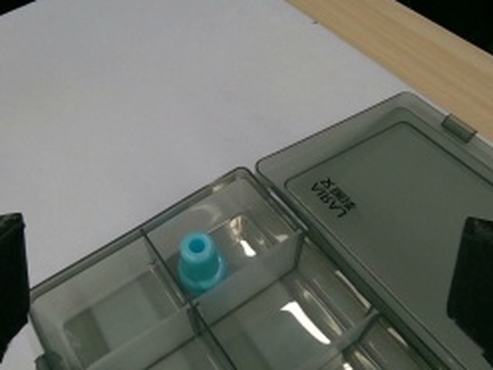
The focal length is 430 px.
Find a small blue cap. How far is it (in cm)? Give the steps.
Position in the image: (199, 261)
Edge pixels: (177, 273), (217, 251)
Size in the image = sqrt((217 - 177)^2 + (273 - 251)^2) = 46 px
Real size ≈ 2.3 cm
Depth = focal length * real size / size in the image = 430 * 2.3 / 46 = 21.5 cm
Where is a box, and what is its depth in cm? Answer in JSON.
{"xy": [171, 353], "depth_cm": 22.1}
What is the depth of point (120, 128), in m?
0.314
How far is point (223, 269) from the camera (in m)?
0.221
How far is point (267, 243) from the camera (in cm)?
24.6
